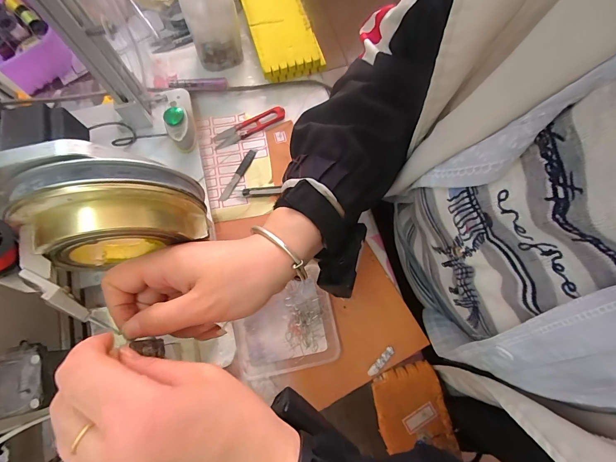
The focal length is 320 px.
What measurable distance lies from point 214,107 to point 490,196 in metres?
0.366

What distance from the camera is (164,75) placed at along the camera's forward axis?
0.437 meters

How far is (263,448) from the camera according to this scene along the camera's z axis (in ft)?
0.548

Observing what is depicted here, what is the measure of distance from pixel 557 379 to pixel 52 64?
2.040ft

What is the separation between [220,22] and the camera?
0.389 meters

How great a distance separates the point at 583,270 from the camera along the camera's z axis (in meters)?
0.181

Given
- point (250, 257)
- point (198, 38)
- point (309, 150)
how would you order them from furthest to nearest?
point (198, 38) > point (309, 150) > point (250, 257)

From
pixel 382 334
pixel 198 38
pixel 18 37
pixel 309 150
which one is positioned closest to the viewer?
pixel 309 150

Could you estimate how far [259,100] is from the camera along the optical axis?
43.5cm

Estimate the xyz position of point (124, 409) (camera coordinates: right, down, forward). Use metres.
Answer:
(-0.082, 0.080, 0.143)

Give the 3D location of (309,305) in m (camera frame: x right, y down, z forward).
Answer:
(0.001, 0.083, 0.354)

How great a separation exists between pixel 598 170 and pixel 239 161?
345mm

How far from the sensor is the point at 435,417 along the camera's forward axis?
1.045 feet

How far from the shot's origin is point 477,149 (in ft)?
0.676

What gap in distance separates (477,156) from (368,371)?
23.9cm

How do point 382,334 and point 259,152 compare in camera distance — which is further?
point 259,152

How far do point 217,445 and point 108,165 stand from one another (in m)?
0.164

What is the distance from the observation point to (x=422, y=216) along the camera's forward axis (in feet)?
0.906

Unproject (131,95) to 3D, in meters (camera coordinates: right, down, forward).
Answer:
(-0.198, -0.153, 0.358)

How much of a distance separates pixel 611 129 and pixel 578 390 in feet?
0.472

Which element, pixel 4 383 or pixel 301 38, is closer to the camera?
pixel 4 383

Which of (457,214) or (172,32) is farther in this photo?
(172,32)

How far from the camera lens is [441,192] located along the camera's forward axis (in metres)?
0.240
